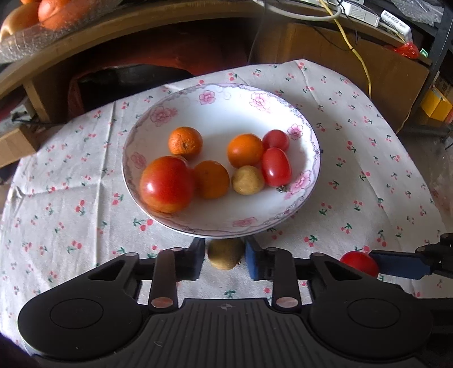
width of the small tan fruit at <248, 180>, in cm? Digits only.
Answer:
2.7
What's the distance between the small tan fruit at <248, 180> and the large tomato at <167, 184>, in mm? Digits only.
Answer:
65
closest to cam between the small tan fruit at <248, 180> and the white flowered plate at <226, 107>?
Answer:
small tan fruit
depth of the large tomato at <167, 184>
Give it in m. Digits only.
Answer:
0.142
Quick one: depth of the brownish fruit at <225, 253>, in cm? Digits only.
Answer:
14.3
